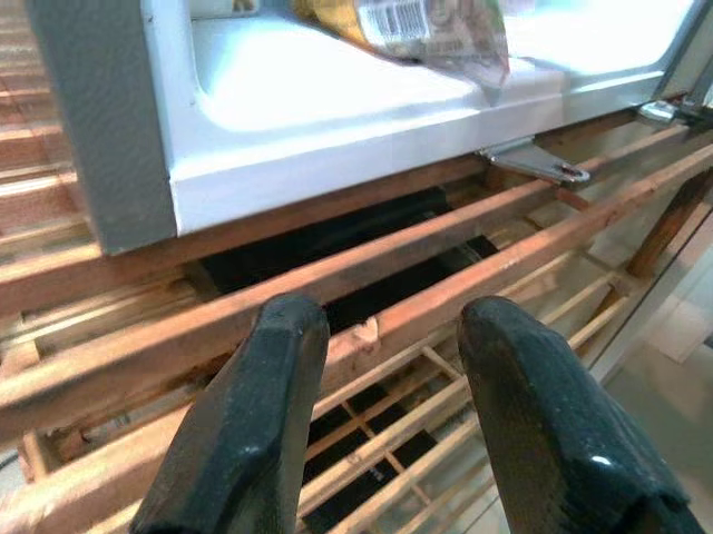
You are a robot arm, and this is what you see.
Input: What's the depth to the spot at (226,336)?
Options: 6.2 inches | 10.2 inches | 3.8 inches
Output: 6.2 inches
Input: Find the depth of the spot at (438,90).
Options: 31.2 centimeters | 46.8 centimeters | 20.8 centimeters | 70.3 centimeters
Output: 20.8 centimeters
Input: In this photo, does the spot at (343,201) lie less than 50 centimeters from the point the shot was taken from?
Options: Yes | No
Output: Yes
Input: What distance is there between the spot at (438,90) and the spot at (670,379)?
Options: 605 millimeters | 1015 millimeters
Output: 1015 millimeters
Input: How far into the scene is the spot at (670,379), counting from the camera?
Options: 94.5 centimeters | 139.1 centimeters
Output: 94.5 centimeters
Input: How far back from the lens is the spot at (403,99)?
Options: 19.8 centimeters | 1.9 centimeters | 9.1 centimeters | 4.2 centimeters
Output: 19.8 centimeters
